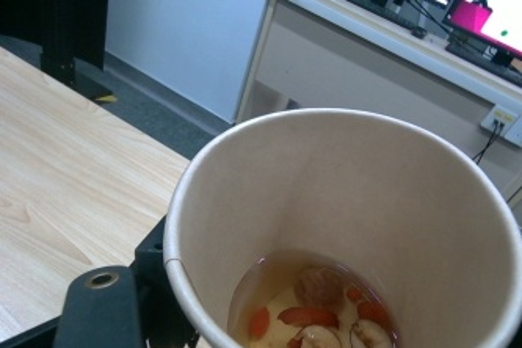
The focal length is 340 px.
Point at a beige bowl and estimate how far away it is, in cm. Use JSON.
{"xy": [336, 184], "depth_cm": 12.1}
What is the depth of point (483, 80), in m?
1.128
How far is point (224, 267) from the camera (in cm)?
10.1
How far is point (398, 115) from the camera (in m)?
1.316
